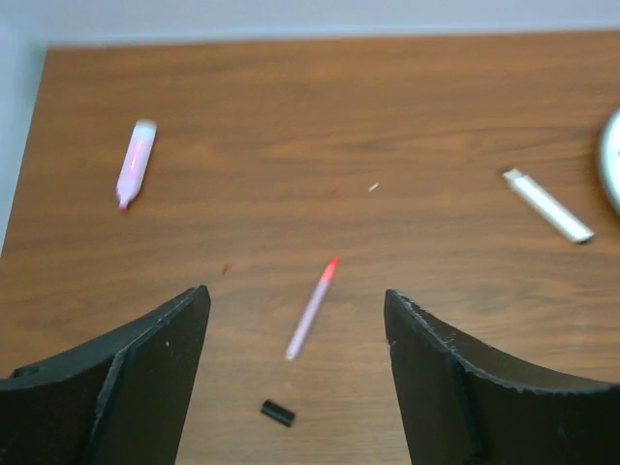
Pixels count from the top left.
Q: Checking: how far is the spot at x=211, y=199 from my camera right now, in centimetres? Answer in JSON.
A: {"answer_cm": 40.0}
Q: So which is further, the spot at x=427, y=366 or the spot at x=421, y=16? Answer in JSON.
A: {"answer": "spot at x=421, y=16"}
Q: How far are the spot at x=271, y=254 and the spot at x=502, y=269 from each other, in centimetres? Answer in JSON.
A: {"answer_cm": 23.0}
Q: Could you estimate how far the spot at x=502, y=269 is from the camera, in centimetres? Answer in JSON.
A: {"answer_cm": 37.3}
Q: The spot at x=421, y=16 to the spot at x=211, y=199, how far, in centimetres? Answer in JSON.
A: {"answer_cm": 32.8}
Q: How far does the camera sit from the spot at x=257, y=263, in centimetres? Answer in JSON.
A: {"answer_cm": 37.9}
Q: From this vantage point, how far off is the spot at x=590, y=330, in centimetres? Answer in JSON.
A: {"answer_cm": 35.5}
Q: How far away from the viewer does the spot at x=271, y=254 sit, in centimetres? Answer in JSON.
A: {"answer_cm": 38.1}
